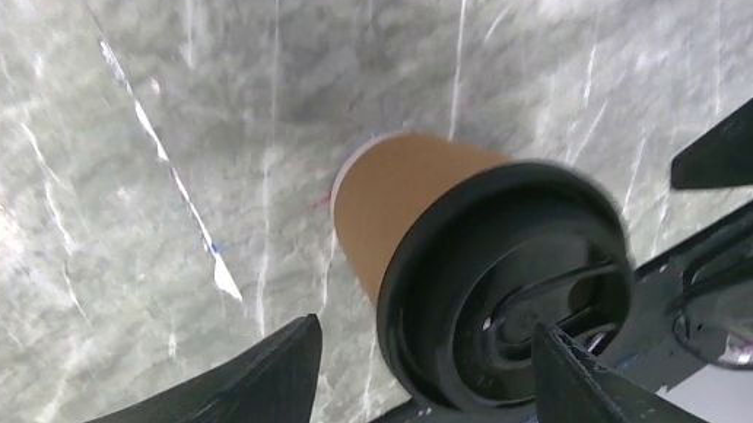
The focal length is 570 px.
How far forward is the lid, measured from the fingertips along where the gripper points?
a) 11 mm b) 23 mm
b)
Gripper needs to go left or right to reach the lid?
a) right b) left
a)
